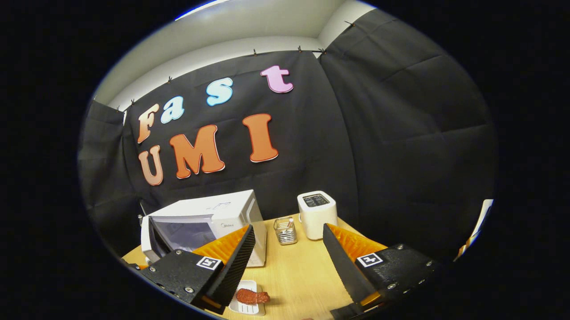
- i need the depth for the point at x=280, y=129
Reply in plain English.
- Around 0.778 metres.
- Length of the straight line joining the point at x=355, y=150 and the point at x=280, y=129? Reply in plain English.
- Around 0.486 metres, point to point.
- What distance is the point at x=326, y=103 from the camera at? Reply in plain English.
- Approximately 0.812 metres.
- how far the point at x=311, y=224 from the point at x=326, y=103
Reply in plain English.
- Somewhere around 0.789 metres.
- Where along the depth axis is the point at x=404, y=127, counting from the camera? Reply in plain English.
- Its depth is about 0.473 metres.
- Using depth, how far is the point at x=260, y=229 from the point at x=394, y=158? Reply in plain English.
- That's roughly 0.711 metres.
